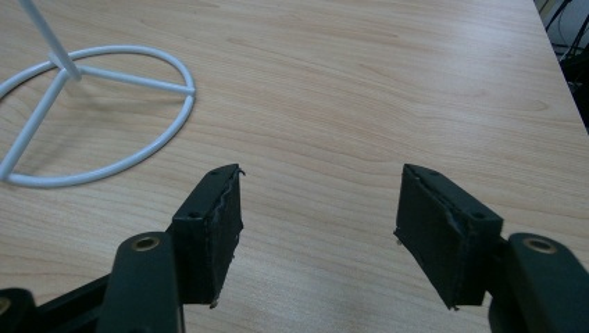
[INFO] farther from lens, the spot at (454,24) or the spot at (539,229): The spot at (454,24)
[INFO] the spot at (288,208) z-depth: 16.1 cm
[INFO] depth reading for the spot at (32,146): 18.3 cm
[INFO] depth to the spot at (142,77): 21.1 cm
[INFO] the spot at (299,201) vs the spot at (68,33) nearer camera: The spot at (299,201)
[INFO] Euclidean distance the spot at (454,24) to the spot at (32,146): 35.6 cm
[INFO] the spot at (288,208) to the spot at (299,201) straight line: 0.7 cm
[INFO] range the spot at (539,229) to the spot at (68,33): 37.4 cm
